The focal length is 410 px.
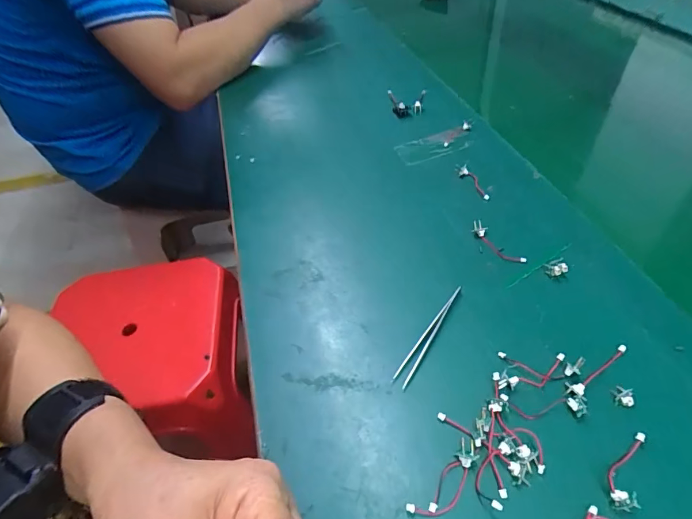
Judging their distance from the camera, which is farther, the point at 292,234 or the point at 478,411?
the point at 292,234

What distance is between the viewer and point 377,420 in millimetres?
283

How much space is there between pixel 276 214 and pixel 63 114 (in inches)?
25.67

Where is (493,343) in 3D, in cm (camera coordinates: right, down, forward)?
(11.8, 6.6, 31.4)

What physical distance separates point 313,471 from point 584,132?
181.8 cm

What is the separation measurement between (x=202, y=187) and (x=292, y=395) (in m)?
0.701

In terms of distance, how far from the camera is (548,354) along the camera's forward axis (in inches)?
11.81

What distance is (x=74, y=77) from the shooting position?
31.37 inches

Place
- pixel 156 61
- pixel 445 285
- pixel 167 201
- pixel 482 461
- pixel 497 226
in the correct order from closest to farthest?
pixel 482 461, pixel 445 285, pixel 497 226, pixel 156 61, pixel 167 201

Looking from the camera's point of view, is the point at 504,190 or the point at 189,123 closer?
the point at 504,190

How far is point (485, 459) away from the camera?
254mm

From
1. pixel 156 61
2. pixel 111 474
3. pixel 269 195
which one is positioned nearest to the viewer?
pixel 111 474

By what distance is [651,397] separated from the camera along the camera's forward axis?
27.3 cm

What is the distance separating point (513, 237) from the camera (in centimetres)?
38.9

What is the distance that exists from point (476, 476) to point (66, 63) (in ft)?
3.081

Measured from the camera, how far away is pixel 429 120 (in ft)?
1.927

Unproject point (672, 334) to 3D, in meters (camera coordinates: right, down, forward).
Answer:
(0.259, 0.060, 0.305)

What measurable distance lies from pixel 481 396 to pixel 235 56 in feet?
2.656

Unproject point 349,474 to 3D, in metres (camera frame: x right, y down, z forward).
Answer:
(0.003, 0.138, 0.260)

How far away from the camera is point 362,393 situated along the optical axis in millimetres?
298

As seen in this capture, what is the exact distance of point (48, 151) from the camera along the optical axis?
35.69 inches

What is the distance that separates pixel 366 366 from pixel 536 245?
20.4cm

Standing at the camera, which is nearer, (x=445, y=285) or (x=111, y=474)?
(x=111, y=474)
